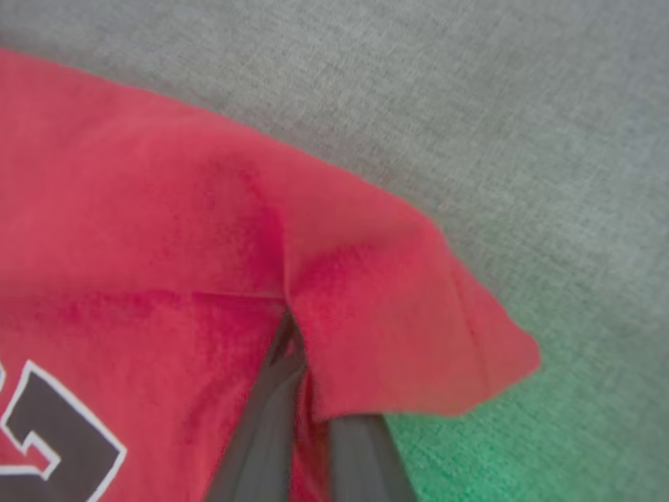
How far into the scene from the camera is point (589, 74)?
10.4 cm

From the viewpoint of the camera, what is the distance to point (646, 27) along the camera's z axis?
0.343 feet

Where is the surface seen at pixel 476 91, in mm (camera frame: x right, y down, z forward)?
(42, -47, 105)

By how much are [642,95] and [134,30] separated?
166 millimetres

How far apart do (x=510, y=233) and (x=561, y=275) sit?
0.67 inches

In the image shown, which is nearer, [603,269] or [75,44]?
[603,269]

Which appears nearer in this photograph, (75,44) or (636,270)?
(636,270)

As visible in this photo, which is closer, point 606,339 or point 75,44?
point 606,339

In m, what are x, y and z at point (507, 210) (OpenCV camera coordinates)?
(0.048, -0.011, 0.101)

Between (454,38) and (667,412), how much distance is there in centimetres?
11.8

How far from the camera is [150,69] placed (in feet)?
0.378

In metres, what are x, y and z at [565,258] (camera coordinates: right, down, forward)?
(0.062, 0.002, 0.098)

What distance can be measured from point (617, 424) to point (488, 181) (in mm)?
71

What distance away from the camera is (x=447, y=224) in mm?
100

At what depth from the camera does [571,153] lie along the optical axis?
0.101 metres

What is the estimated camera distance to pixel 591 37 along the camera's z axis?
0.105m

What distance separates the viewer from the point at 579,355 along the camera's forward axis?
9.5 cm

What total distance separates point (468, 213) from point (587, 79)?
5.3 centimetres

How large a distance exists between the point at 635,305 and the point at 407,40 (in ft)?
0.325

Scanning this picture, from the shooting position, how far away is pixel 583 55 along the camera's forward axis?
105 mm

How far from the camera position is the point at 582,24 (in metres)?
0.106
